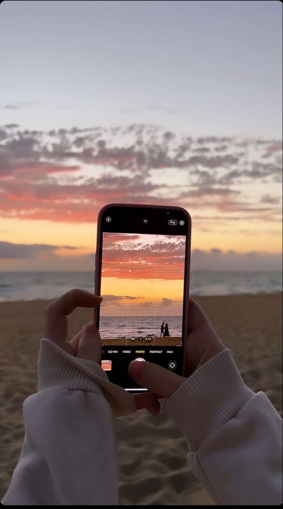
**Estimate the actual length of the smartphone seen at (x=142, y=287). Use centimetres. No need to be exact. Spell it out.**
fifteen centimetres

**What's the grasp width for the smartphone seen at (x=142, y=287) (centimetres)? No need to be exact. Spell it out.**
eight centimetres

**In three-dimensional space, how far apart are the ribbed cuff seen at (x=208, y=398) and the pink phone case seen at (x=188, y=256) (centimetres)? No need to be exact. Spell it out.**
fourteen centimetres

